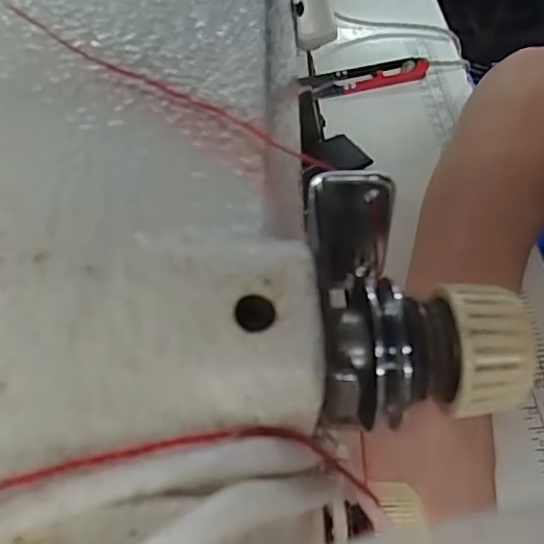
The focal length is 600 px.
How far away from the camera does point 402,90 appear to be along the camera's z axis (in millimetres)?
412

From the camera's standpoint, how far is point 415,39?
0.452m

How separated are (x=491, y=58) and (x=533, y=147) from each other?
22.56 inches

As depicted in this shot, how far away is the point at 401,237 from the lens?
1.142 ft

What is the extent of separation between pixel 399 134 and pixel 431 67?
0.086m

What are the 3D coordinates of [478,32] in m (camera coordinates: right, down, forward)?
(0.268, -0.311, 0.750)

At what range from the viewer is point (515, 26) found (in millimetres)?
764

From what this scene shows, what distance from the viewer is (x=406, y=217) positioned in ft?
1.141

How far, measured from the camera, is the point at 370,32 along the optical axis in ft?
1.450

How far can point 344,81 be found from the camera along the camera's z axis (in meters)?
0.411

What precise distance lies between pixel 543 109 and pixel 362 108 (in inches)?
5.00

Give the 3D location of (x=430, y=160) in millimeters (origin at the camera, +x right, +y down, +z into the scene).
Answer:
(98, -69, 362)

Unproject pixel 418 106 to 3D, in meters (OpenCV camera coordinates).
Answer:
(0.101, -0.114, 0.402)

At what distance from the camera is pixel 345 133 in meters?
0.377

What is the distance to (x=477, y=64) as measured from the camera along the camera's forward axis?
0.794 meters
